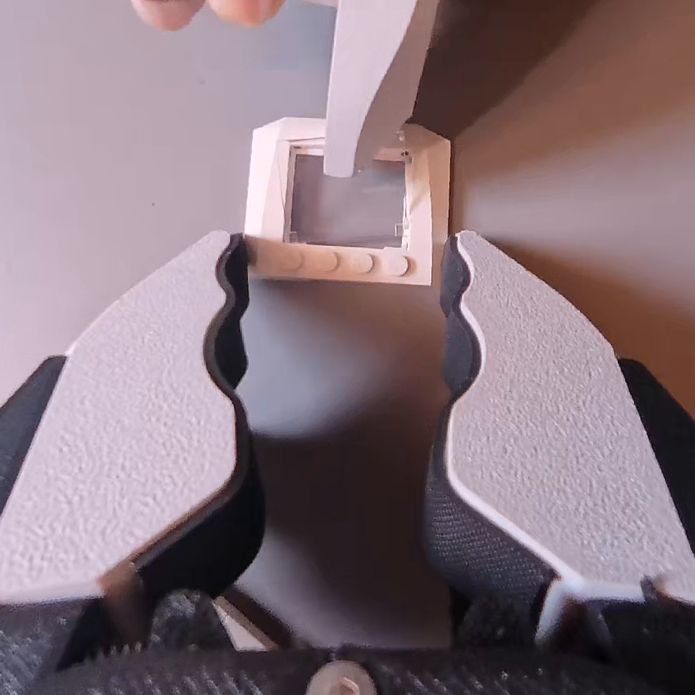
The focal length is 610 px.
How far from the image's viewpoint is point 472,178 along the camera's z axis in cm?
14.5

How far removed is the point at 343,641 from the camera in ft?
0.46

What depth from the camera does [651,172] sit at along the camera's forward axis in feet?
0.48

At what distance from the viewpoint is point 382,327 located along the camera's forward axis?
0.14 m

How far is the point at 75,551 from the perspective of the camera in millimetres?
68

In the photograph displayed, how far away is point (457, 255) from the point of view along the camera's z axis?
11.7cm

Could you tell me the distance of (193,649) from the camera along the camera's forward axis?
0.185ft

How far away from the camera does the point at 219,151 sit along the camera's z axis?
0.476 feet
